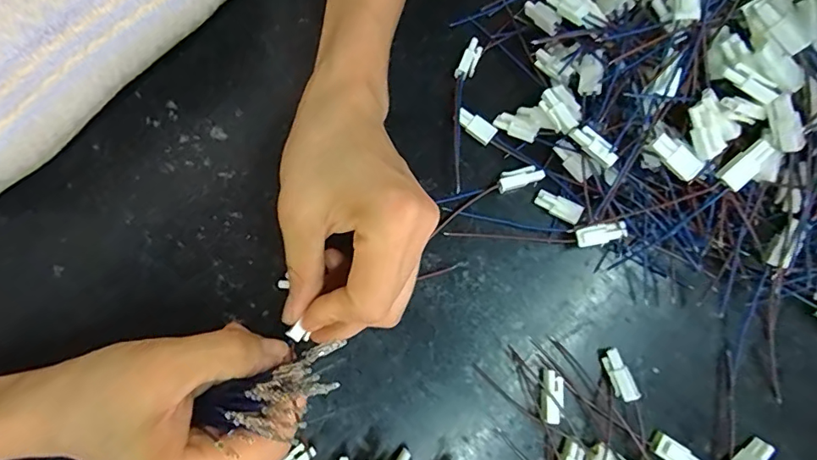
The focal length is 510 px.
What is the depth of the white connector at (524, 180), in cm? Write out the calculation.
Endpoints: (497, 184), (544, 171)
True size ≈ 2.7 cm
Size in the image = √((544 - 497)² + (184 - 171)²) = 49 px
Distance from the camera = focal length × true size / size in the image = 510 × 2.7 / 49 = 28.1 cm
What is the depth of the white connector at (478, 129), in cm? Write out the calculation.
Endpoints: (459, 109), (495, 135)
True size ≈ 2.6 cm
Size in the image = √((495 - 459)² + (135 - 109)²) = 44 px
Distance from the camera = focal length × true size / size in the image = 510 × 2.6 / 44 = 30.1 cm
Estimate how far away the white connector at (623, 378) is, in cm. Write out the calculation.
Endpoints: (606, 349), (631, 402)
True size ≈ 3.0 cm
Size in the image = √((631 - 606)² + (402 - 349)²) = 59 px
Distance from the camera = focal length × true size / size in the image = 510 × 3.0 / 59 = 25.9 cm
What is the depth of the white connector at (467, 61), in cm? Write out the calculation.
Endpoints: (476, 37), (459, 78)
True size ≈ 2.6 cm
Size in the image = √((476 - 459)² + (78 - 37)²) = 44 px
Distance from the camera = focal length × true size / size in the image = 510 × 2.6 / 44 = 30.1 cm
